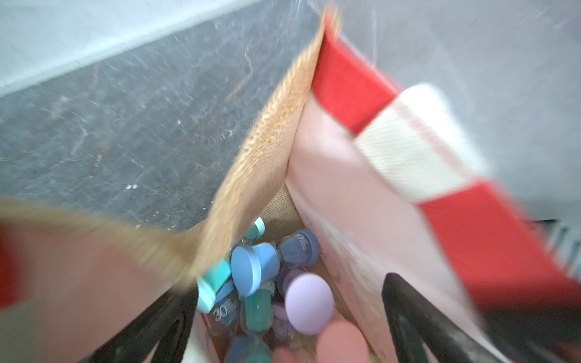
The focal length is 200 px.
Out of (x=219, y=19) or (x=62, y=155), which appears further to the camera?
(x=219, y=19)

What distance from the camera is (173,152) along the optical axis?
0.988ft

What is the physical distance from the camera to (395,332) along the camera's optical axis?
0.268 ft

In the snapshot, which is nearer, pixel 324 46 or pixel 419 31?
pixel 324 46

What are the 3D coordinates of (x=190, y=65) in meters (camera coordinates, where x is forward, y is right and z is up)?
(0.356, -0.174, 0.179)

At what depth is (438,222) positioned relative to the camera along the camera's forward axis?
0.081m

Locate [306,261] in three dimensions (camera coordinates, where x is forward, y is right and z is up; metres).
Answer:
(0.250, 0.021, -0.101)

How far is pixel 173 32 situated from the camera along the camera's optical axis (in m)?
0.374

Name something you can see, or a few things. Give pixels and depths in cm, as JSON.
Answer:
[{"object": "lilac hourglass", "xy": [309, 303], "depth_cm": 17.7}]

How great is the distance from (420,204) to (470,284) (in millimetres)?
34

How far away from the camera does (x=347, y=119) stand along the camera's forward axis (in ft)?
0.312

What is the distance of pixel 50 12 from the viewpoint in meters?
0.281

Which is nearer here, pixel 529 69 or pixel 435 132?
pixel 435 132

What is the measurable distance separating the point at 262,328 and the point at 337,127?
0.661ft

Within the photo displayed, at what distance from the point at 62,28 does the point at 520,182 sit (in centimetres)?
81.6

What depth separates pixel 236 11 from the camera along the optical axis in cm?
41.7

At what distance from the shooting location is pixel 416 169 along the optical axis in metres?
0.077

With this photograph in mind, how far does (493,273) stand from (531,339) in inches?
0.70
